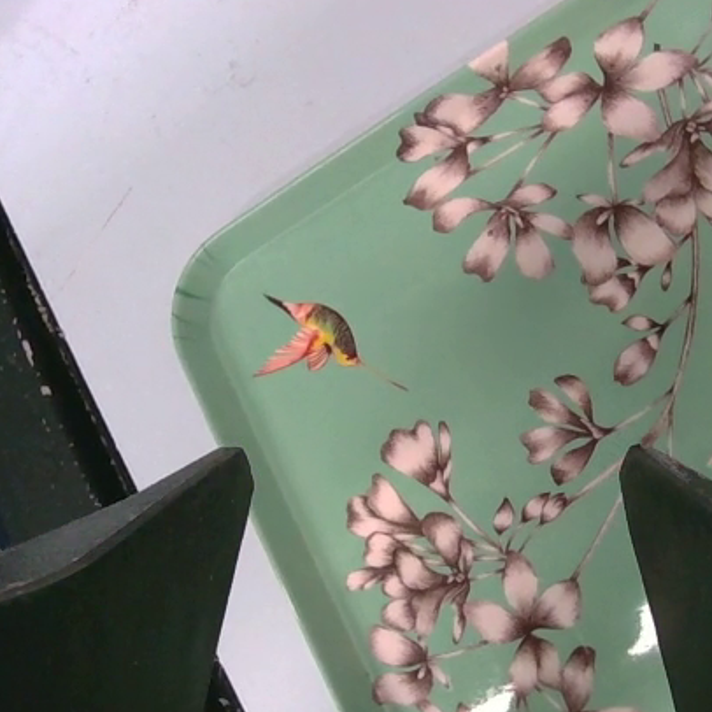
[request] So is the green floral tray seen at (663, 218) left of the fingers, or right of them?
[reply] The answer is right.
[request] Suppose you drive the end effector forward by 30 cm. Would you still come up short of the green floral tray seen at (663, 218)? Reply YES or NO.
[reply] NO
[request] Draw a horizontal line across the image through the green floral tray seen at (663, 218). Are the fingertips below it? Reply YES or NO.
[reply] YES.
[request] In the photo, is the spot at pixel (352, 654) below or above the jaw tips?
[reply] In the photo, the spot at pixel (352, 654) is below the jaw tips.
